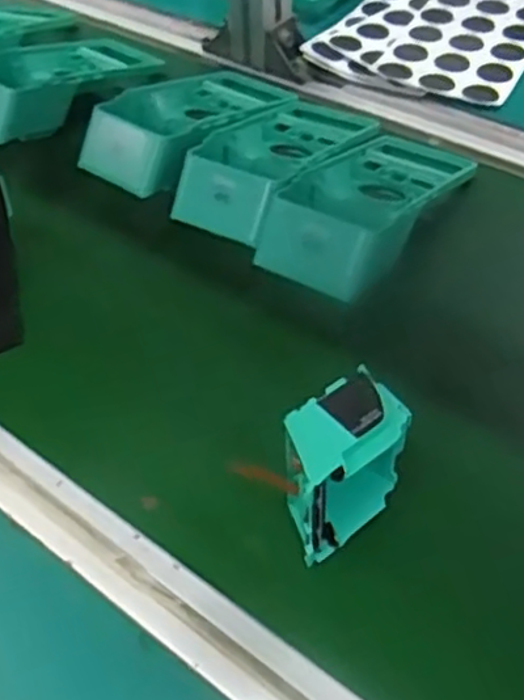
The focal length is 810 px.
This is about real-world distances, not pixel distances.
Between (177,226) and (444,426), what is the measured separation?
24.4 centimetres

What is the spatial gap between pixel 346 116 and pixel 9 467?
1.300 feet

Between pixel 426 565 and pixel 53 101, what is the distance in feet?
1.573

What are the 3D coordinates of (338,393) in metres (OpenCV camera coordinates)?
(0.037, 0.022, 0.395)

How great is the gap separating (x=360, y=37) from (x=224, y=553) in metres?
0.520

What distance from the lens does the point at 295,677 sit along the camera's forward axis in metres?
0.366

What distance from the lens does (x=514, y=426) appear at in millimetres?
471

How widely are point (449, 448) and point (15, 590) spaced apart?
249 millimetres

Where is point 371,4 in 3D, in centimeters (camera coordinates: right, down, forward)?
(10.4, -32.9, 80.9)

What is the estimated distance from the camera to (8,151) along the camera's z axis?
66.0 centimetres

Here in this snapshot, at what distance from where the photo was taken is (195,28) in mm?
806

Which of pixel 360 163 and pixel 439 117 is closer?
pixel 360 163

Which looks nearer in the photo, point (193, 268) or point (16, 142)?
point (193, 268)

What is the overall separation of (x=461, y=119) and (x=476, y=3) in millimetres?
183

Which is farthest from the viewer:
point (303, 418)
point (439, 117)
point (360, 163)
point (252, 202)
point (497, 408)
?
point (439, 117)

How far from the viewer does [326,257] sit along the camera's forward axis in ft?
1.695

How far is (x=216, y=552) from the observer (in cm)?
42.2

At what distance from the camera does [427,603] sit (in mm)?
410

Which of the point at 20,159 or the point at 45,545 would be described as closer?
the point at 45,545

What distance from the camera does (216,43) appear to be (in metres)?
0.751

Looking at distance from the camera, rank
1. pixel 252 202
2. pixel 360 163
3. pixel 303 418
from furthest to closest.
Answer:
pixel 360 163 → pixel 252 202 → pixel 303 418

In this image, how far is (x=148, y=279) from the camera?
0.577 meters

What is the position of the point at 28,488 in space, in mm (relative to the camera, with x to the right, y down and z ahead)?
(-133, 78, 447)
